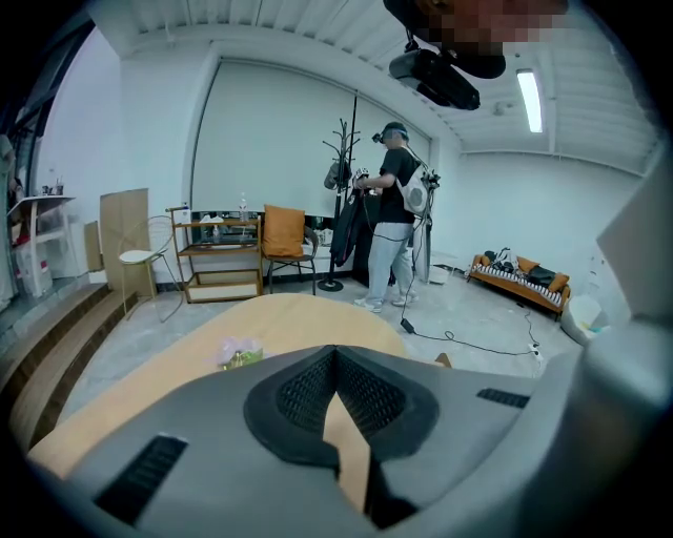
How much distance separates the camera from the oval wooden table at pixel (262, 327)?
0.37 metres
